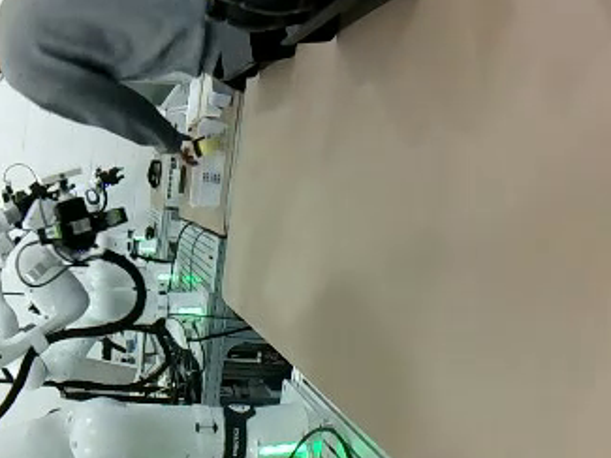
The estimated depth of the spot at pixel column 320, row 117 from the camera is 812 mm.
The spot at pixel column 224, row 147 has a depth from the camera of 2137 mm.
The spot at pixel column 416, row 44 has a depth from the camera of 580 mm.
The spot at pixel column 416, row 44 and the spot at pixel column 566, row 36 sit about 213 mm from each other.
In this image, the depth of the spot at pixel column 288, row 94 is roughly 971 mm.
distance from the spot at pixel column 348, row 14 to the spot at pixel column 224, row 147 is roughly 1453 mm
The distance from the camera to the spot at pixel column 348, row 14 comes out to 715 mm.
